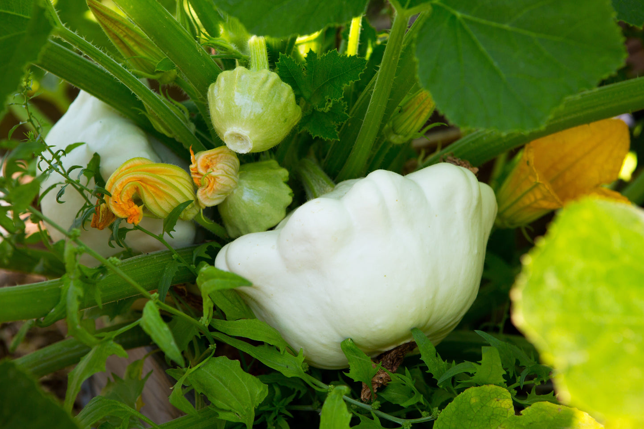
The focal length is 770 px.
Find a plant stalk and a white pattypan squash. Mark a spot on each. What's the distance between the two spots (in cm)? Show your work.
Plant stalk: at (377, 102), depth ~ 43.3 cm
White pattypan squash: at (370, 262), depth ~ 40.8 cm
Gap across the image ~ 8.9 cm
Depth gap = 43.3 - 40.8 = 2.5 cm
Total distance = sqrt(gap across the image**2 + depth gap**2) = sqrt(8.9**2 + 2.5**2) = 9.2 cm
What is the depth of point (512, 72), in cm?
35.7
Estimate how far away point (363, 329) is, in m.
0.414
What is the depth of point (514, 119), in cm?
35.7
